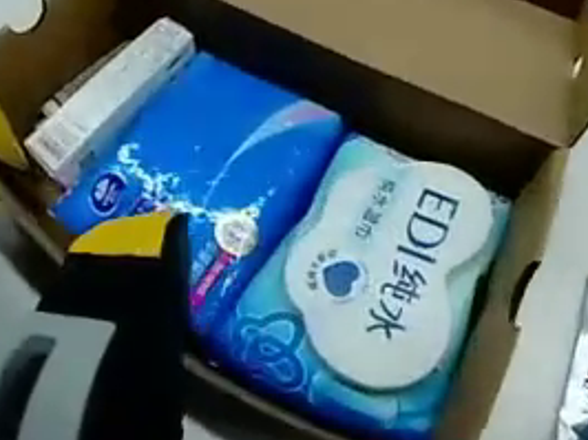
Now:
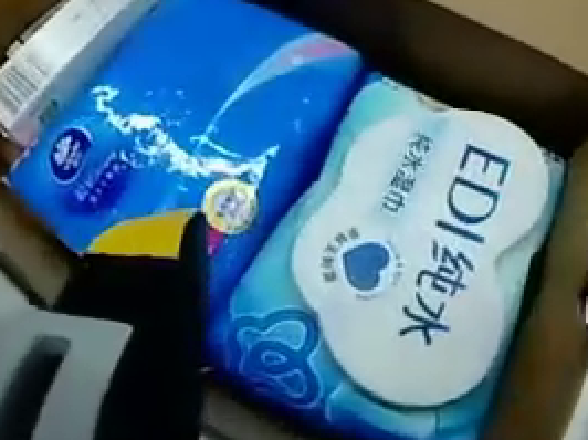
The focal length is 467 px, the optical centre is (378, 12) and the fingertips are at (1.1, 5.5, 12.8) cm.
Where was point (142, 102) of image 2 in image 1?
[165, 155]
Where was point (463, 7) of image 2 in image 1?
[419, 80]
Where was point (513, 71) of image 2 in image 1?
[465, 129]
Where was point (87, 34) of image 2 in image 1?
[118, 98]
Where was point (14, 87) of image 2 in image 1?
[59, 139]
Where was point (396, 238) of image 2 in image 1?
[365, 258]
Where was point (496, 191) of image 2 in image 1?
[446, 224]
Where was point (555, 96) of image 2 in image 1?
[500, 148]
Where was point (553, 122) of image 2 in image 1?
[499, 169]
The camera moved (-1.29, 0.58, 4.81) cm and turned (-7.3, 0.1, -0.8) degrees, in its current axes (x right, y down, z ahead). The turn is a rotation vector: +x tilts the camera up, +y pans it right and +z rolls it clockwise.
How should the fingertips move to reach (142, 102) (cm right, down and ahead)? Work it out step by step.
Same point in image 1: (165, 155)
Lens distortion: too large to triangulate
Estimated depth ~ 16.2 cm
Right of the camera ~ -9.2 cm
Down from the camera ~ 3.5 cm
From the fingertips = (right, down, depth) - fingertips = (-9.2, 3.5, 16.2) - (1.1, 5.5, 12.8) = (-10.3, -2.0, 3.4) cm
If I closed now, would that point be between the fingertips? no
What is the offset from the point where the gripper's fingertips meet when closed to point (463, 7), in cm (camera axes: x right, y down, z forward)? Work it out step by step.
Same point in image 1: (419, 80)
Lens distortion: small
With the camera's turn undone = (419, 80) rotated by (7.3, -0.1, 0.8) degrees = (417, 21)
Parallax in x = 417 - 463 = -46 px
Pixels from centre = 417 - 378 = 39 px
Depth = (focal length * move right - pixels from centre * move ahead) / parallax = (467 * (-1.29) - 39 * 4.81) / (-46) = (-602.43 - 187.59) / (-46) = -790.02 / (-46) = 17.2 cm
Right of the camera = (x - centre x) * depth / focal length = (463 - 378) * 17.2 / 467 = 3.1 cm
Down from the camera = (y - centre y) * depth / focal length = (7 - 12) * 17.2 / 467 = -0.2 cm
From the fingertips = (right, down, depth) - fingertips = (3.1, -0.2, 17.2) - (1.1, 5.5, 12.8) = (2.0, -5.7, 4.4) cm
If I closed now, would that point be between the fingertips? no
